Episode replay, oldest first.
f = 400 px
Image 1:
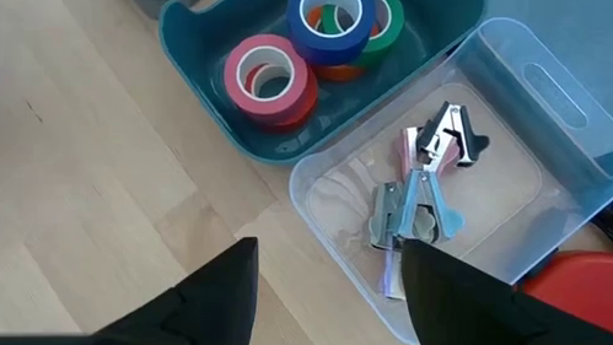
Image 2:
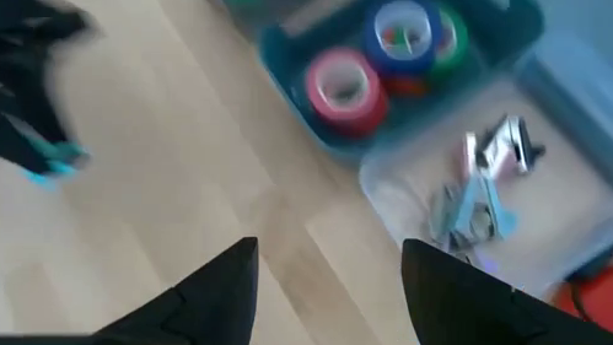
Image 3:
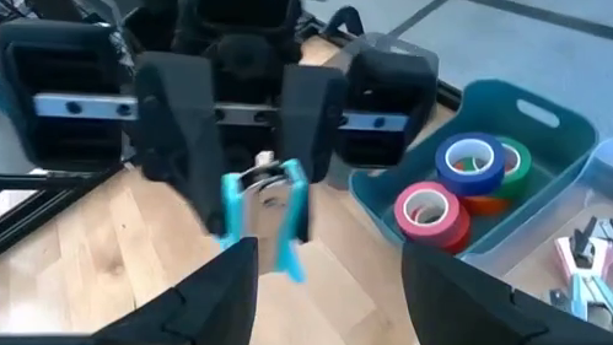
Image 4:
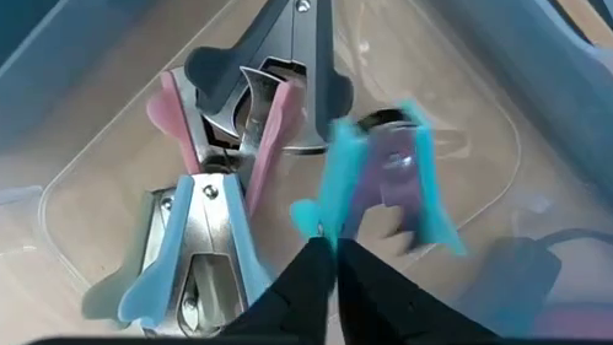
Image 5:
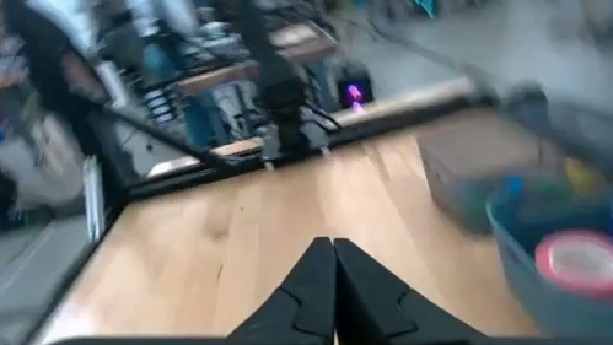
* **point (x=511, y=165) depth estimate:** 520 millimeters.
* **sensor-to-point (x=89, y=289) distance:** 544 millimeters.
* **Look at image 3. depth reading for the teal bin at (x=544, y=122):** 404 millimeters.
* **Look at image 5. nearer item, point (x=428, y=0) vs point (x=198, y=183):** Point (x=198, y=183).
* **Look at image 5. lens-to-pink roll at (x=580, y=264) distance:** 318 millimeters.
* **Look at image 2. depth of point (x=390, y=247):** 352 millimeters.
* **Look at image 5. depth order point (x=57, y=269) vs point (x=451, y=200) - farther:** Point (x=57, y=269).
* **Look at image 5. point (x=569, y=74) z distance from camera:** 2967 millimeters.
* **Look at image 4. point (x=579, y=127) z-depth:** 123 millimeters.
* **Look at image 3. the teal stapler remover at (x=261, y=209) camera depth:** 117 millimeters.
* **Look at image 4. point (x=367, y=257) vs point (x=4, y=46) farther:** Point (x=4, y=46).
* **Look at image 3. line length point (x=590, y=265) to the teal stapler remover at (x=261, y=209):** 347 millimeters.
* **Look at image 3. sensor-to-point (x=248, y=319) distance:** 91 millimeters.
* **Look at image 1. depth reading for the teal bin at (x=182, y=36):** 294 millimeters.
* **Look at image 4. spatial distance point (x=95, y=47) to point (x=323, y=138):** 99 millimeters.
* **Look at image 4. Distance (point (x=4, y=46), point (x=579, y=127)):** 206 millimeters.
